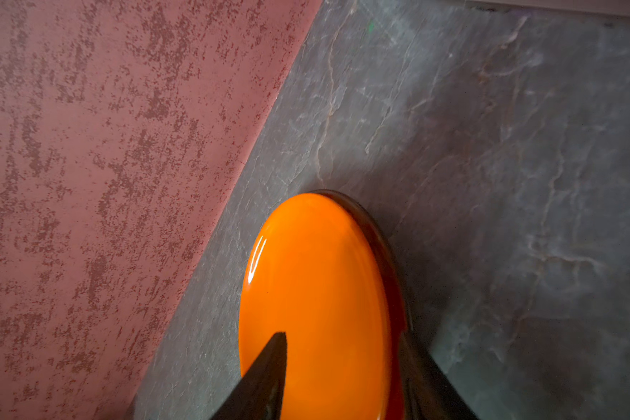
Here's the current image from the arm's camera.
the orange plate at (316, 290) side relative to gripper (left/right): Left
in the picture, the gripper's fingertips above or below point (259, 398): Above
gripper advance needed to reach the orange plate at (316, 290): 6 cm
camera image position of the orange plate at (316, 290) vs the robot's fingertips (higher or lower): Higher
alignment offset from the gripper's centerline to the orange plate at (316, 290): 2 cm left and 3 cm down
